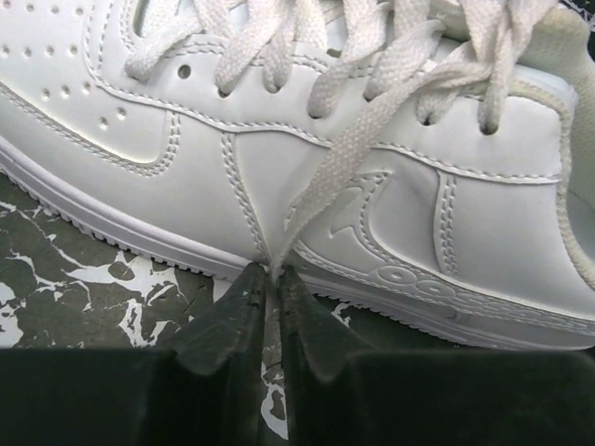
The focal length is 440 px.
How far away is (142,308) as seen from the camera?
0.542 feet

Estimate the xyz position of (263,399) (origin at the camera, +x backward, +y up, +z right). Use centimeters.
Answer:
(-17.0, -6.9, -1.4)

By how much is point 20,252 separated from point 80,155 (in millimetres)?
55

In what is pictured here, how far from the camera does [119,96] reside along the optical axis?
121 millimetres

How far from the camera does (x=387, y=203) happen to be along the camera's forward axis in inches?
4.49

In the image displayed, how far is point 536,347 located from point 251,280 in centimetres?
10.6

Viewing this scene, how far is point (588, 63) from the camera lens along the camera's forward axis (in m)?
0.122

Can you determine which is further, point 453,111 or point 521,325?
point 521,325

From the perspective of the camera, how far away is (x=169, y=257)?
6.26 inches

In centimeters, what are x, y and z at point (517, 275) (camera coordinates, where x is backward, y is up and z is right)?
(-11.5, -1.4, 5.7)

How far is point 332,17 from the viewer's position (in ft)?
0.353

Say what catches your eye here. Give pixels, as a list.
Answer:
- white lace (342,169)

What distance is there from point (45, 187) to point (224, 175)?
0.221 feet

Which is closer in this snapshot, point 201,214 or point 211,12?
point 211,12

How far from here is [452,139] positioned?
0.102 m

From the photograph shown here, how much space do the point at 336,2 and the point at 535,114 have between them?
0.177 feet

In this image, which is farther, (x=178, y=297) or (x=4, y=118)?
(x=178, y=297)

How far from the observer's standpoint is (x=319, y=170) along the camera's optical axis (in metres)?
0.111
